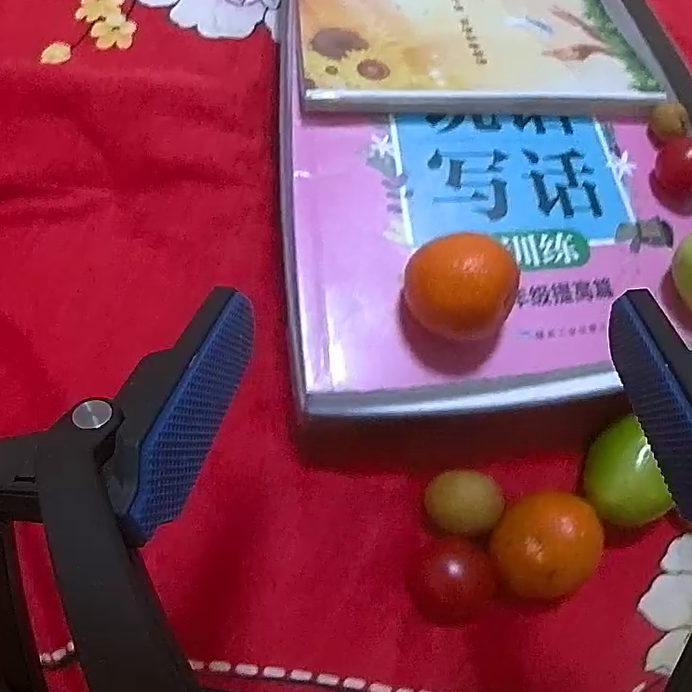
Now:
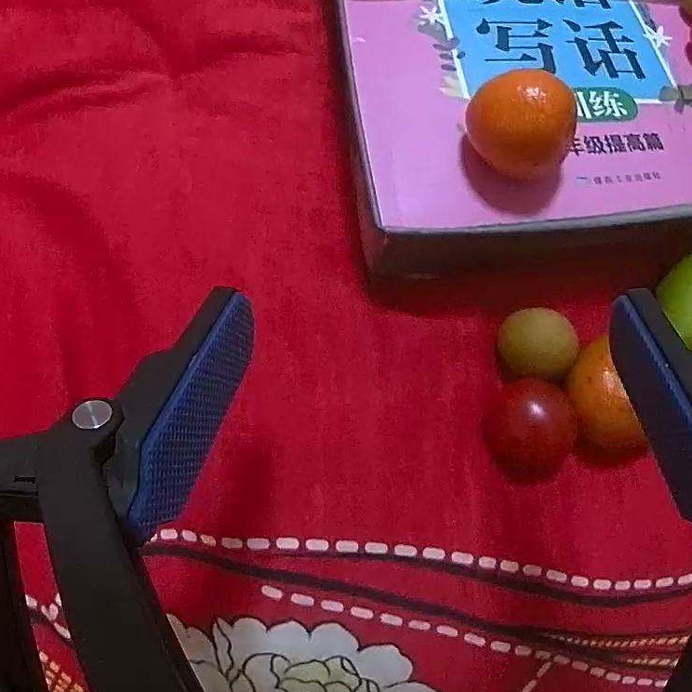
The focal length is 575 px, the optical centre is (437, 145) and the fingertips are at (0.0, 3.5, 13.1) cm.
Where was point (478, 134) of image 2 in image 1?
[414, 297]
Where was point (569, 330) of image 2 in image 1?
[495, 493]
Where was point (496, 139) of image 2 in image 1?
[430, 308]
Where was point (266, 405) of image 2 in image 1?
[192, 550]
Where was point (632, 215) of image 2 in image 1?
[570, 374]
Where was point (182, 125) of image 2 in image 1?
[123, 257]
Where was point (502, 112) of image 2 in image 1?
[437, 283]
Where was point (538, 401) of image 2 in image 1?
[458, 561]
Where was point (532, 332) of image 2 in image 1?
[457, 495]
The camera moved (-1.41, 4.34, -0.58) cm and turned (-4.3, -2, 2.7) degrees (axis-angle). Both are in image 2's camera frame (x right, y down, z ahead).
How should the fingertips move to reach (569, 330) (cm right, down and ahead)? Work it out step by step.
In image 1: (495, 493)
Lens distortion: too large to triangulate
Depth by eye ≈ 18.4 cm
Right of the camera ≈ 4.5 cm
Down from the camera ≈ 6.3 cm
Offset = (right, down, depth) - fingertips = (4.5, 6.3, 18.4) - (0.0, 3.5, 13.1) = (4.5, 2.8, 5.3) cm
Between the fingers? no
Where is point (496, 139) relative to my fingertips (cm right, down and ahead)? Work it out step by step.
In image 1: (430, 308)
Lens distortion: small
With the camera's turn undone = (430, 308) rotated by (4.3, 2, -2.7) degrees = (457, 262)
Disparity in y = 262 - 139 = 123 px
Pixels from centre = 262 - 145 = 117 px
Depth = (focal length · move down - pixels from centre · move ahead) / disparity = (575 · 4.34 - 117 · (-0.58)) / 123 = (2495.5 - (-67.86)) / 123 = 2563.36 / 123 = 20.8 cm
Right of the camera = (x - centre x) · depth / focal length = (496 - 437) · 20.8 / 575 = 2.1 cm
Down from the camera = (y - centre y) · depth / focal length = (139 - 145) · 20.8 / 575 = -0.2 cm
Offset = (right, down, depth) - fingertips = (2.1, -0.2, 20.8) - (0.0, 3.5, 13.1) = (2.1, -3.7, 7.7) cm
Between the fingers? no
